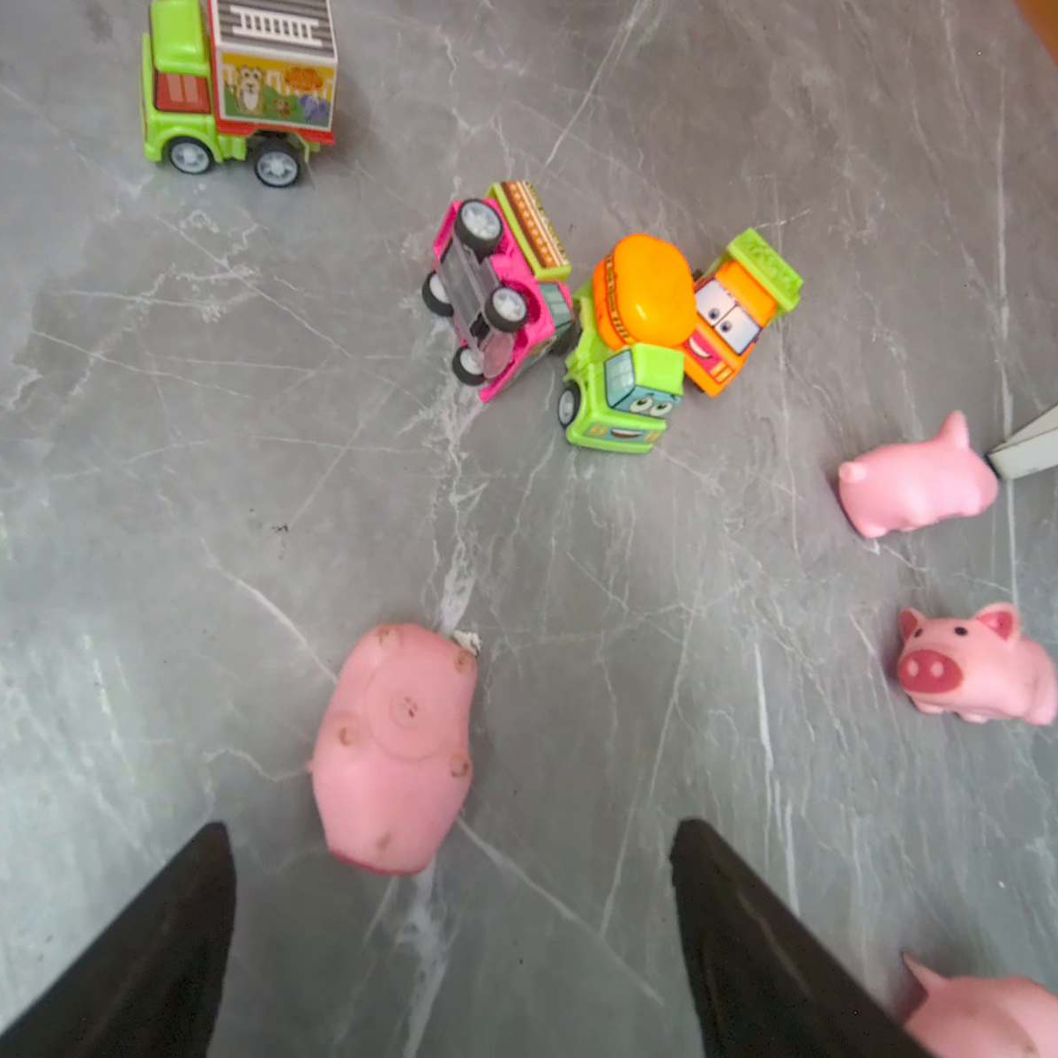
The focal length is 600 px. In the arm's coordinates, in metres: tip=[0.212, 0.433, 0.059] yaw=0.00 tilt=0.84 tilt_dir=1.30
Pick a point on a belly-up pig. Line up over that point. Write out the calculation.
Belly-up pig: at (397, 745)
Spot straight below the gripper: (418, 832)
Error right in the picture: about -0.004 m
Error up in the picture: about 0.014 m
Picture right, in the arm's axes = (cos(yaw), sin(yaw)) = (cos(0.00), sin(0.00)) = (1.000, 0.000)
Picture up, in the arm's axes = (-sin(yaw), cos(yaw)) = (0.000, 1.000)
Move = error right * picture right + error up * picture up = -0.004 * (1.000, 0.000) + 0.014 * (0.000, 1.000) = (-0.004, 0.014) m
Goal = tip + move = (0.212, 0.433) + (-0.004, 0.014) = (0.208, 0.447) m
Distance to move = sqrt((-0.004)^2 + 0.014^2) = 0.015 m
Lined up to begin with (within 0.02 m)? 0.015 < 0.02, so yes
